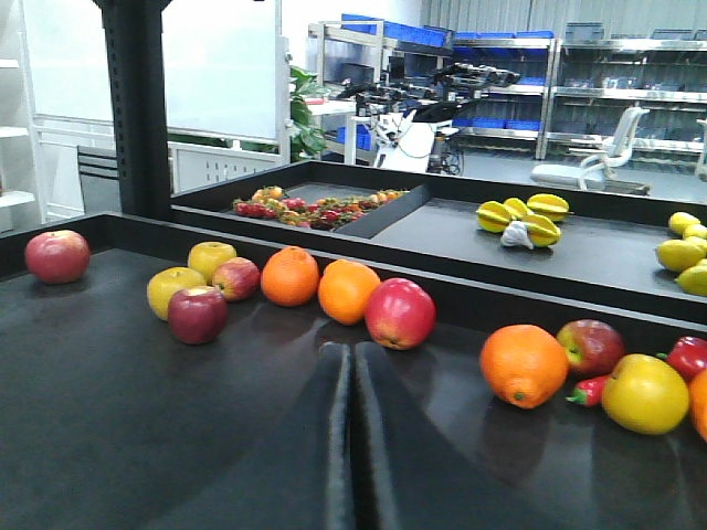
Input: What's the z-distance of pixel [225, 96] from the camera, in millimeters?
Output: 1691
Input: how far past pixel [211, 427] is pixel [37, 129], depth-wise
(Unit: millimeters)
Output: 1737
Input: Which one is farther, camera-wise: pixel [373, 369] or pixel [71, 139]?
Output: pixel [71, 139]
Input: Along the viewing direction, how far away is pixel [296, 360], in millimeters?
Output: 706
